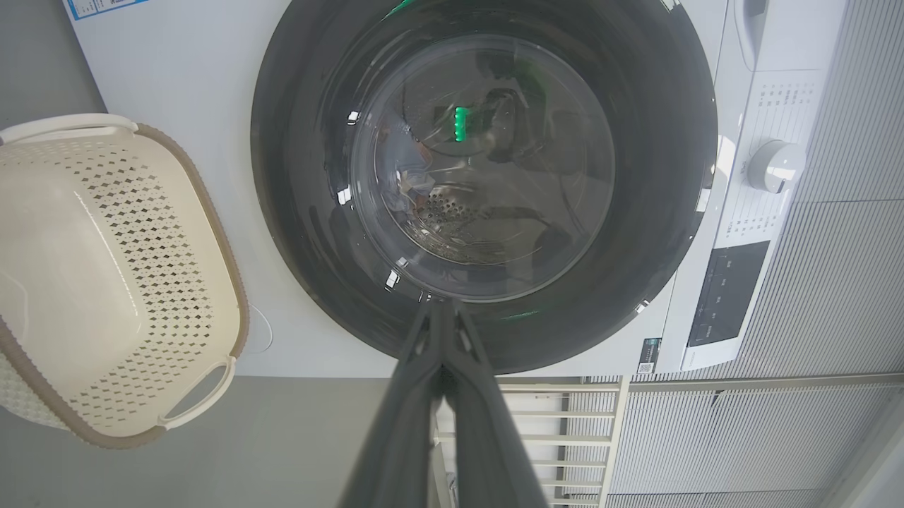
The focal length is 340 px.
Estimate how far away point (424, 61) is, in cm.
35.9
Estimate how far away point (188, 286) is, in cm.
45.9
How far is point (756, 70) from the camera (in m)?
0.349
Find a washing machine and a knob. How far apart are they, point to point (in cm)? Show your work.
Washing machine: pixel (522, 157), depth ≈ 39.7 cm
Knob: pixel (780, 157), depth ≈ 37.0 cm
Gap in the image plane ≈ 28.4 cm
Depth gap = 39.7 - 37.0 = 2.7 cm
Total distance = sqrt(gap in the image plane^2 + depth gap^2) = sqrt(28.4^2 + 2.7^2) = 28.5 cm
